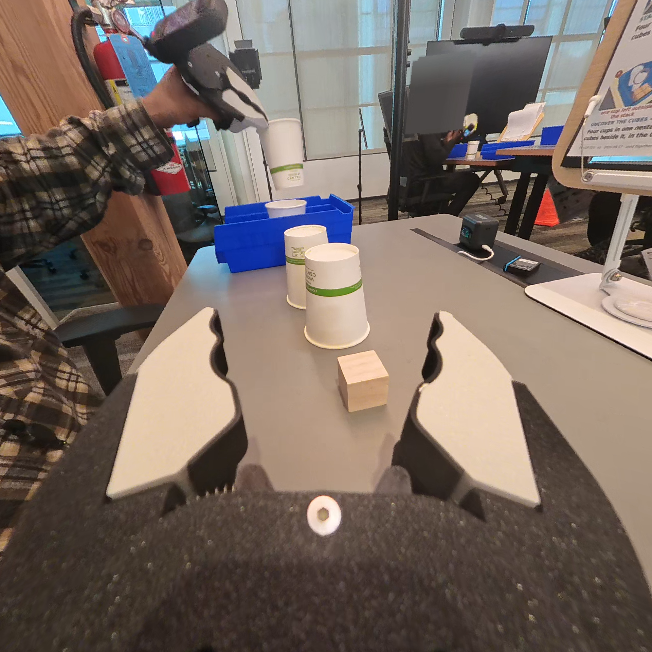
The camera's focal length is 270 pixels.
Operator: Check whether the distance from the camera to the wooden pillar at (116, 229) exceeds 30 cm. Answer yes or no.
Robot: yes
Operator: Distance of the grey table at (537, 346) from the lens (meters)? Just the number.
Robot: 0.318
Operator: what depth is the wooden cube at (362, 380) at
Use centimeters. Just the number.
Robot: 24.3
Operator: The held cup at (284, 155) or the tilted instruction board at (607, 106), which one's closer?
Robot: tilted instruction board
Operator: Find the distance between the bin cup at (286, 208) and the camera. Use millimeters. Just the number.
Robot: 554
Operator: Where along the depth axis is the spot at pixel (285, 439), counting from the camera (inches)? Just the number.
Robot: 9.6
